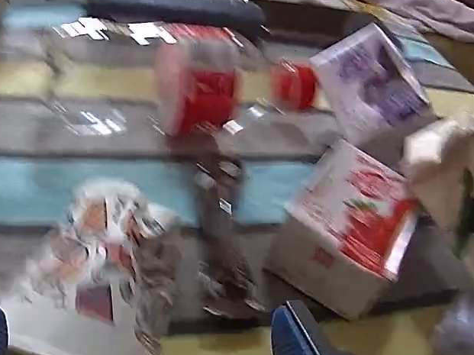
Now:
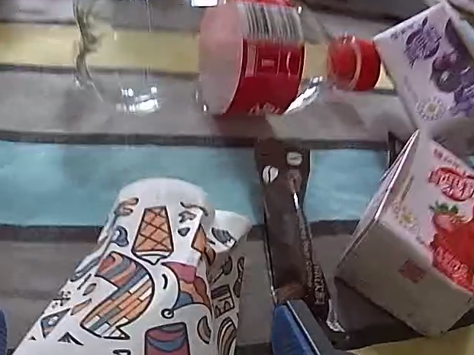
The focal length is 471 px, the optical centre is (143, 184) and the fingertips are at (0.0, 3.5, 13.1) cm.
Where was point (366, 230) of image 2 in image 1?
[284, 225]
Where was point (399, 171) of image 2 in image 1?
[320, 173]
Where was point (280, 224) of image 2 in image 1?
[210, 221]
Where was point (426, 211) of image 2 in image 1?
[340, 206]
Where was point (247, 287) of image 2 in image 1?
[182, 274]
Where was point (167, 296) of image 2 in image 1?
[98, 266]
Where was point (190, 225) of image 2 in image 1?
[121, 213]
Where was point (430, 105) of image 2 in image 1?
[358, 118]
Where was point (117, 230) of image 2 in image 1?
[67, 220]
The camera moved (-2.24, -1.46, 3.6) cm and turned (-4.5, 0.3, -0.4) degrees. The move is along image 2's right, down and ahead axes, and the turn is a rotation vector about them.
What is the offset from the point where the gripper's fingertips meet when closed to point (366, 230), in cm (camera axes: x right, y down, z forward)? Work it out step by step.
In image 1: (284, 225)
Lens distortion: too large to triangulate
Depth by eye ≈ 15.0 cm
Right of the camera ≈ 7.8 cm
Down from the camera ≈ 1.6 cm
From the fingertips = (right, down, depth) - fingertips = (7.8, 1.6, 15.0) - (0.0, 3.5, 13.1) = (7.8, -1.9, 1.9) cm
Would closing now pinch that exact spot? no
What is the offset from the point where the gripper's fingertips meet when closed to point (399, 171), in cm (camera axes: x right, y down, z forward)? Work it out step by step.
In image 1: (320, 173)
Lens distortion: too large to triangulate
Depth by eye ≈ 16.5 cm
Right of the camera ≈ 10.0 cm
Down from the camera ≈ -0.5 cm
From the fingertips = (right, down, depth) - fingertips = (10.0, -0.5, 16.5) - (0.0, 3.5, 13.1) = (10.0, -4.0, 3.4) cm
Would closing now pinch that exact spot? no
